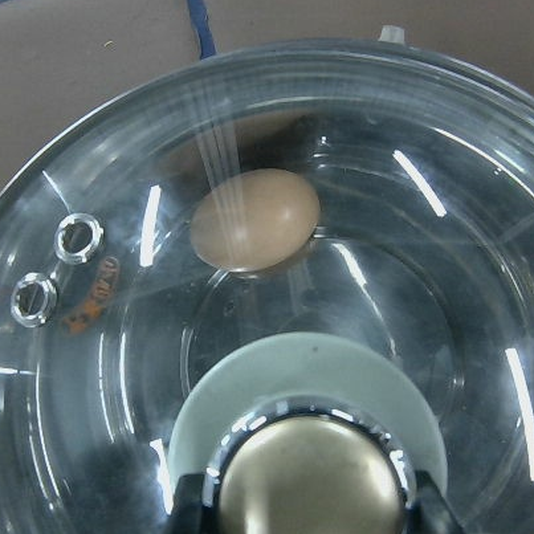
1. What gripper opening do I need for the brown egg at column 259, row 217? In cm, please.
5.7 centimetres
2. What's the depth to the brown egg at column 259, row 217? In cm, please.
26.0 centimetres
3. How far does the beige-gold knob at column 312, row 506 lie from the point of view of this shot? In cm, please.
13.6 centimetres
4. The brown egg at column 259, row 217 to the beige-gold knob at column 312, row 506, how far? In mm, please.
146 millimetres
